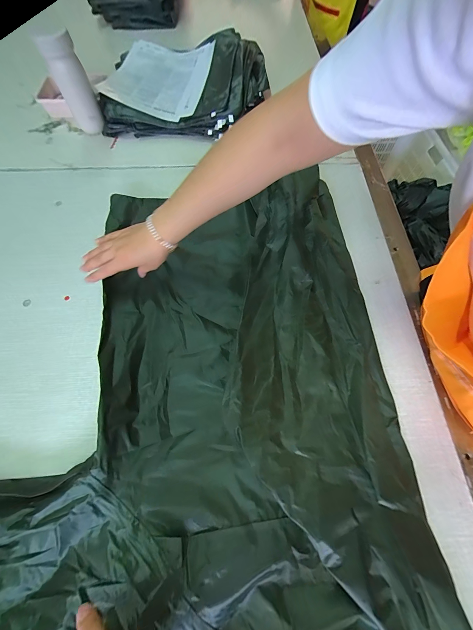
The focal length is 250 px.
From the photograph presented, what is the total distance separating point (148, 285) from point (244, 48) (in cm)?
70.0

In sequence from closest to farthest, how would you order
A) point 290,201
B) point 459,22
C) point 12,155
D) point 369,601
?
point 459,22 < point 369,601 < point 290,201 < point 12,155

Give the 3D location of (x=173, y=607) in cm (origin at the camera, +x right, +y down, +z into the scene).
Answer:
(-7.1, 32.8, 28.2)

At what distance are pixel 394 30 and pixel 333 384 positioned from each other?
1.227ft

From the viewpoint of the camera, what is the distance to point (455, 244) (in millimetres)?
214

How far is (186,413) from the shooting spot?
0.378 m

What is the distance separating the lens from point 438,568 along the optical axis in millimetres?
281

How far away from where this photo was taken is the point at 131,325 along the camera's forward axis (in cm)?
42.0

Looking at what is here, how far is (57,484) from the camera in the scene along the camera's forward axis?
326mm

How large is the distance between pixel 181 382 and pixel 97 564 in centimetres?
23.3

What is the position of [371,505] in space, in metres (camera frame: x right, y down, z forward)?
(0.175, 0.247, 0.326)

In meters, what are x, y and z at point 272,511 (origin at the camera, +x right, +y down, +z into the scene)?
(0.047, 0.258, 0.330)

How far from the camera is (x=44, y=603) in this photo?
0.291 metres

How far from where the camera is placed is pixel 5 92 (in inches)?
28.51

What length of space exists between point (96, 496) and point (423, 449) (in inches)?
17.73

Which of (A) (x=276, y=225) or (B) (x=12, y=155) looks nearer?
(A) (x=276, y=225)

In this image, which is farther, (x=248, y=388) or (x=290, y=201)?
(x=290, y=201)

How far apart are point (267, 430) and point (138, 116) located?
0.732m

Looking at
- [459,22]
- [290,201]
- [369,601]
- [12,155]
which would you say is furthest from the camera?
[12,155]

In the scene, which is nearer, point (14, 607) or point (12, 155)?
point (14, 607)

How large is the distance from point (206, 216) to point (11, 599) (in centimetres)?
52.1

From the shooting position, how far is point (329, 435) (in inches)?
14.24

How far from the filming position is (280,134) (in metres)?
0.275
